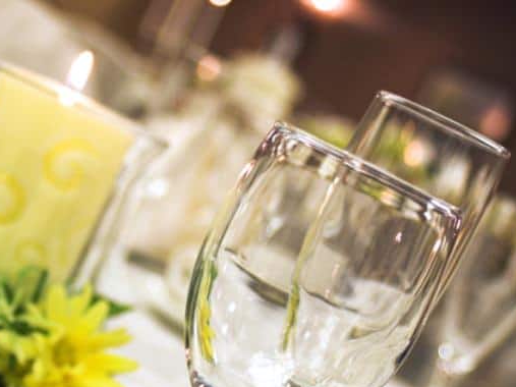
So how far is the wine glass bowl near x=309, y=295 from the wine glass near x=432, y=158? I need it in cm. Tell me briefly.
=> About 15.6 cm.
